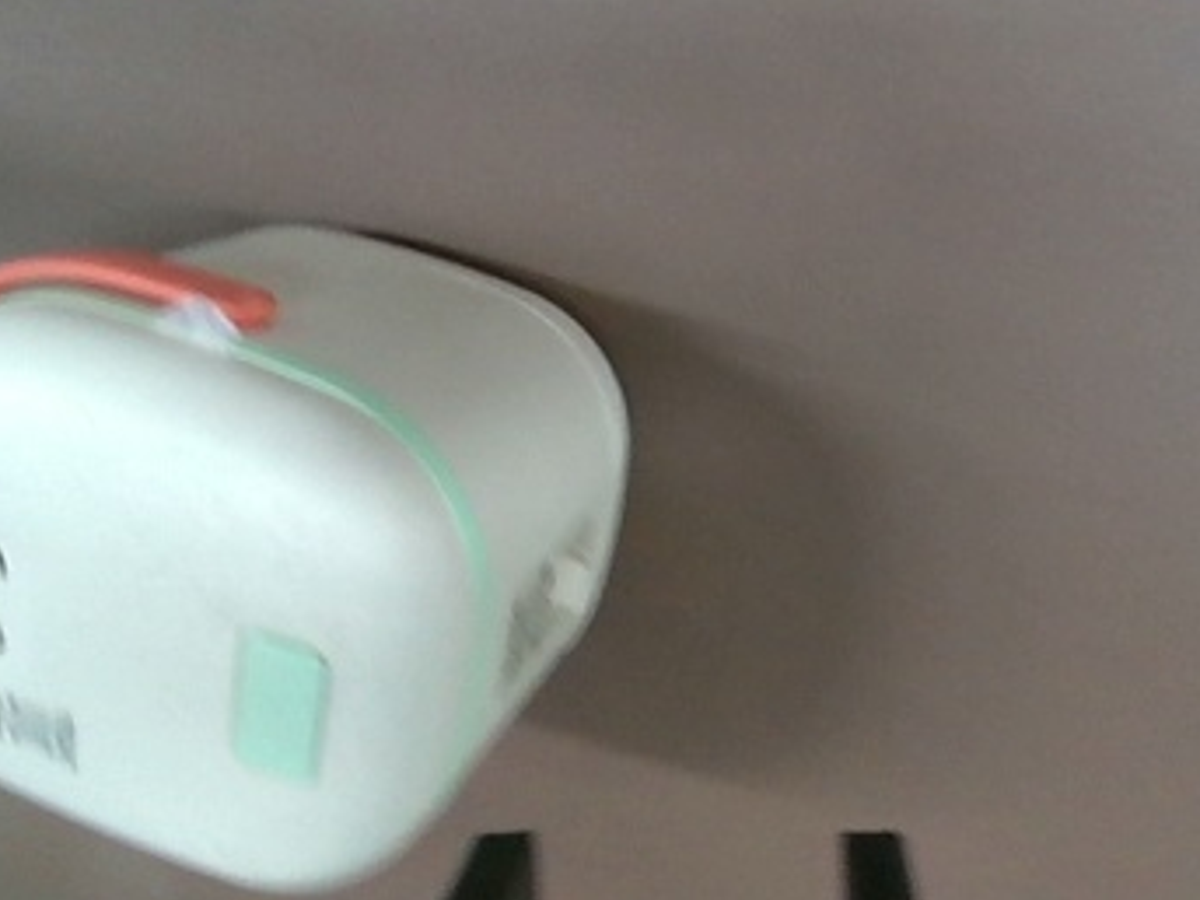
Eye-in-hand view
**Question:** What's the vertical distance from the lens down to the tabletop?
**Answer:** 46 centimeters

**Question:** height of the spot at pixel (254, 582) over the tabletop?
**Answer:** 19 centimeters

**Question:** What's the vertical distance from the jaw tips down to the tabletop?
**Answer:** 34 centimeters

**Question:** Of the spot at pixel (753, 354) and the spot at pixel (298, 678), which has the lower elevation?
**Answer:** the spot at pixel (753, 354)

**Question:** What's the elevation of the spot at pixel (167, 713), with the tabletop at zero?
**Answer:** 19 centimeters

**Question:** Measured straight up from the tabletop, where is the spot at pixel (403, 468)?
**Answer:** 16 centimeters

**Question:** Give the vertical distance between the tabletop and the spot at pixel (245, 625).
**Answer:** 19 centimeters

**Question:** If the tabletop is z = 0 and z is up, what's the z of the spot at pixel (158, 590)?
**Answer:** 19 centimeters

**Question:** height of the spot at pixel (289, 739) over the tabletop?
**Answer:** 19 centimeters

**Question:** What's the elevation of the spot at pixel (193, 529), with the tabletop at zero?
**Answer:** 19 centimeters

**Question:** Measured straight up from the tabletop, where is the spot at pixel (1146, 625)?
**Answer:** 0 centimeters

